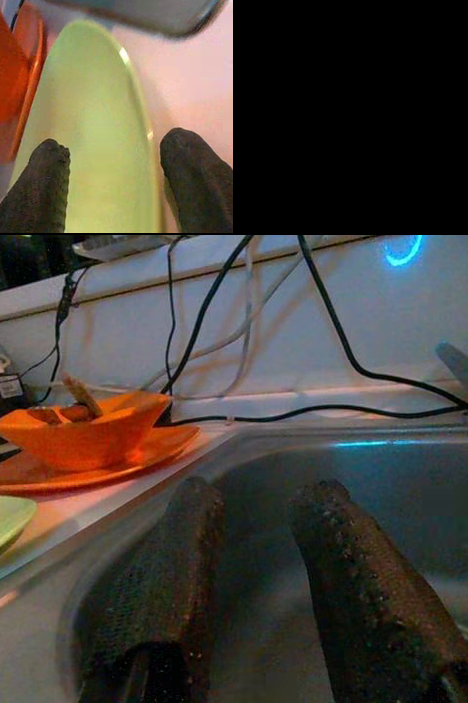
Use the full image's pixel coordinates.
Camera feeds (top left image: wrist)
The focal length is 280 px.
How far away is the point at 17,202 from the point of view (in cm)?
6.5

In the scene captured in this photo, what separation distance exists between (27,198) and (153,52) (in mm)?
105

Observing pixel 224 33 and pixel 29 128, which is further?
pixel 29 128

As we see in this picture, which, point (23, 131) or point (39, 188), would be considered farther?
point (23, 131)

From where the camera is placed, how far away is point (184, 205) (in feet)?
0.276

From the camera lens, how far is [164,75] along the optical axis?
0.136m

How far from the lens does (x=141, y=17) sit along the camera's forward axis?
0.531 ft

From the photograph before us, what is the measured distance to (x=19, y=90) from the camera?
0.333 m

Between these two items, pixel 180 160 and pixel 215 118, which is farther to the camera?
pixel 215 118

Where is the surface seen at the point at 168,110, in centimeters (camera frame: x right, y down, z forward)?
(2.4, -0.3, 12.8)

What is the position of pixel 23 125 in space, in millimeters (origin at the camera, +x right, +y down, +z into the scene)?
(-106, 11, 305)

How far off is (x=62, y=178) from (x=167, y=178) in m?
0.040

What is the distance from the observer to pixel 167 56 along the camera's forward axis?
0.451ft

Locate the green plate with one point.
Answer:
[91,138]

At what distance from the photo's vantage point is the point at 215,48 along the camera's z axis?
118 mm

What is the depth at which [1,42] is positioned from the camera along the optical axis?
0.303 m

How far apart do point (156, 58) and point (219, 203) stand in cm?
9.2

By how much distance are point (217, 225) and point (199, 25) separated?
0.090 metres
